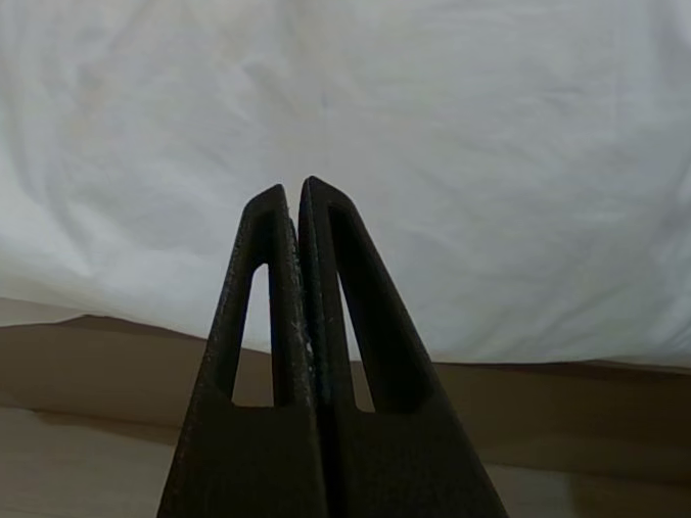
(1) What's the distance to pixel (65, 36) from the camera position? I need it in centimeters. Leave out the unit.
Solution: 34.7
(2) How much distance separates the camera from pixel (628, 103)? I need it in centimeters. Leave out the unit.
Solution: 35.8
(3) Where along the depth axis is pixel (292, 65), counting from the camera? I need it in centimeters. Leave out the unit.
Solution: 36.4
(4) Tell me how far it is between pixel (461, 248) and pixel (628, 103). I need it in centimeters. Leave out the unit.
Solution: 10.9
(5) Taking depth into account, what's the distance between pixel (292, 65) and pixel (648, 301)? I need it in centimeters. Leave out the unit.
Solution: 23.6
